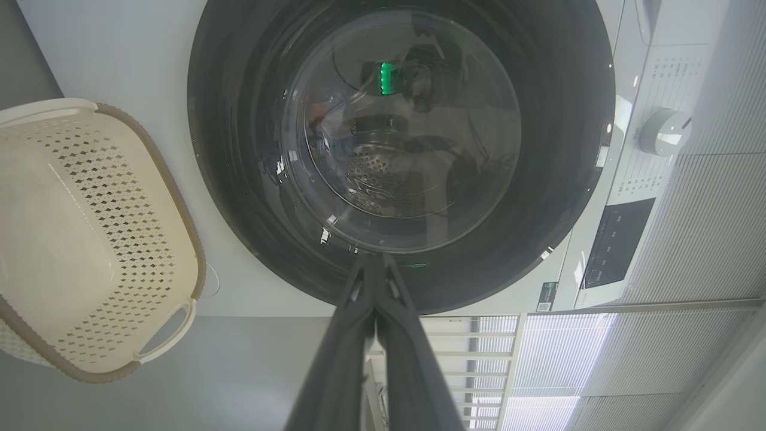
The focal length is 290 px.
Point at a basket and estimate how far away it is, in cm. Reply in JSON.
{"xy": [102, 259], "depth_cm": 42.6}
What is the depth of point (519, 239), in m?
0.363
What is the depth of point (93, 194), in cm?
40.1
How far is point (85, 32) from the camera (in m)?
0.330
